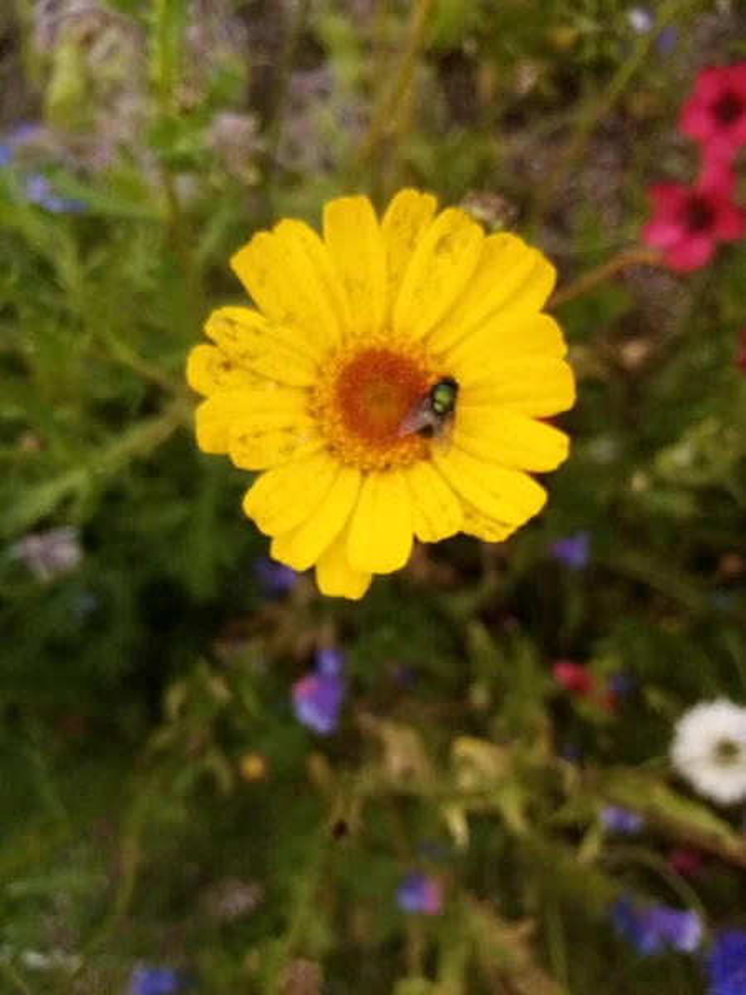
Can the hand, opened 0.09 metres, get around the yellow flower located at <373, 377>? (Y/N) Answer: Y
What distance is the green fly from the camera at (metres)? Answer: 0.228
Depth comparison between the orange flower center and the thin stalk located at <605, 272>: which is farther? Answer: thin stalk
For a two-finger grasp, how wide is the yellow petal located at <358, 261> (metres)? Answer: 0.007
